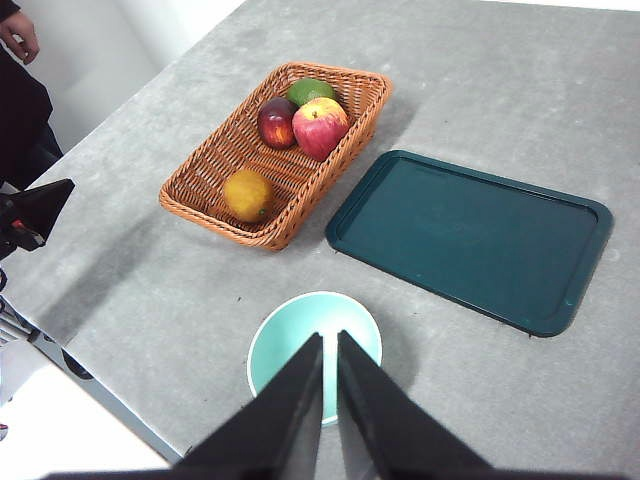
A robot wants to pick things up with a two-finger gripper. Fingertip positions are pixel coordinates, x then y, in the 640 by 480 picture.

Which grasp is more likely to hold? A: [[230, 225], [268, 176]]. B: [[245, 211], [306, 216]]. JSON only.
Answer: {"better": "A", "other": "finger_hits_object"}

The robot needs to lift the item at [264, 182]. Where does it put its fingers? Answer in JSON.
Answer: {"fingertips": [[224, 216], [280, 184]]}

